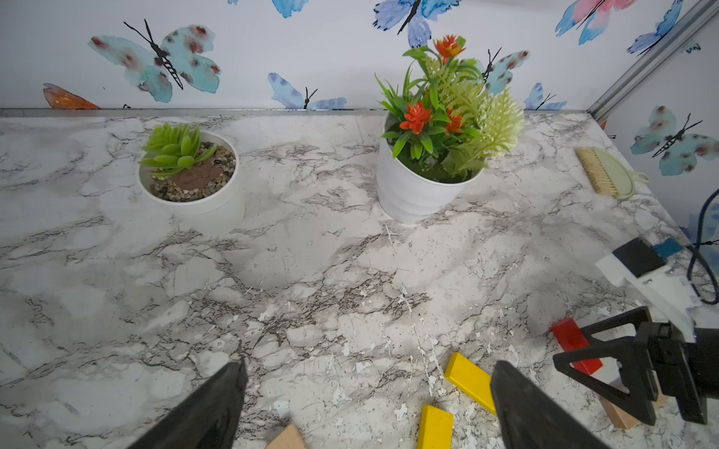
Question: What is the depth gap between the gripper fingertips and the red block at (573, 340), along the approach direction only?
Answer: Looks like 6.1 inches.

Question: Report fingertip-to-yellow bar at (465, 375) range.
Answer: It's 9.8 inches.

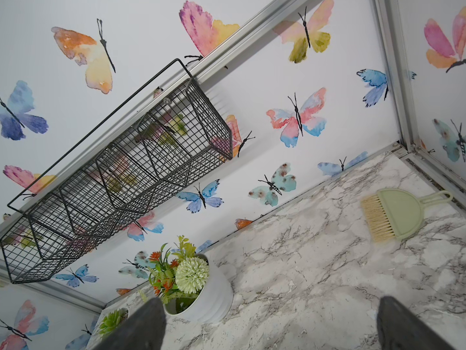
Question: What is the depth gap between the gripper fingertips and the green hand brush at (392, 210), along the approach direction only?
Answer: Looks like 12.8 inches.

